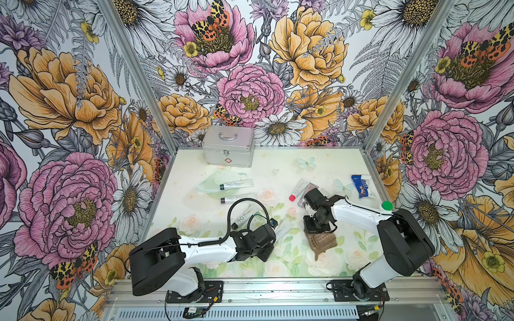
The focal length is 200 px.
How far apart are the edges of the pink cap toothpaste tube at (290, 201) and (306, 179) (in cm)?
15.9
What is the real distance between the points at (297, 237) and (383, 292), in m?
0.36
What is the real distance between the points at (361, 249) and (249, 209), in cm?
51.2
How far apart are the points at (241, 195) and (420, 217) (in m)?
0.80
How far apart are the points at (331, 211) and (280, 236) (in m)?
0.31
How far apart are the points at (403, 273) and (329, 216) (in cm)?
24.6
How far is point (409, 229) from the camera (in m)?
0.50
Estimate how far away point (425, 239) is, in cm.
47.1
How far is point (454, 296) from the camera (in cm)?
71.7
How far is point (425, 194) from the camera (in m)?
0.84
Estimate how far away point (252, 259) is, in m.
0.83
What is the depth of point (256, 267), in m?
0.81
